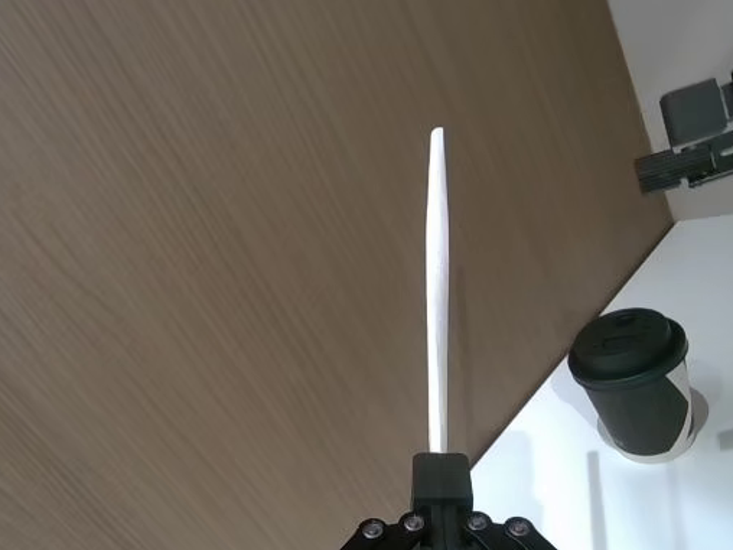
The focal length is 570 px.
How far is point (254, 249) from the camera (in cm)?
40.8
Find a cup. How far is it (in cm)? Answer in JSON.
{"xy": [626, 357], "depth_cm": 40.9}
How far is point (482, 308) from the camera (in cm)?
56.5
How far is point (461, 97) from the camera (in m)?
0.536
